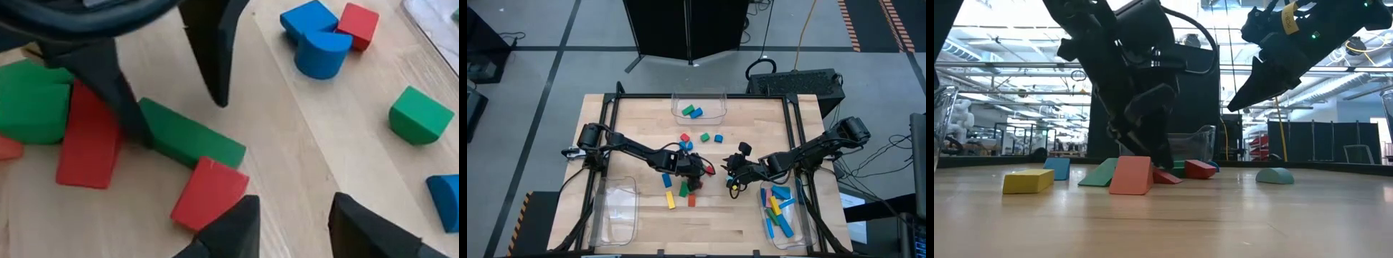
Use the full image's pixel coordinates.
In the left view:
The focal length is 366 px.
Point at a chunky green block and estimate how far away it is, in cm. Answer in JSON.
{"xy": [28, 105], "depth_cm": 20.8}
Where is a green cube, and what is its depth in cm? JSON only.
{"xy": [421, 116], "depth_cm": 25.3}
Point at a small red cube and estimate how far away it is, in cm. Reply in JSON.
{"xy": [357, 23], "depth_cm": 29.5}
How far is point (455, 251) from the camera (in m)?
0.23
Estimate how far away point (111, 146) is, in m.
0.21
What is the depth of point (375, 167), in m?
0.25
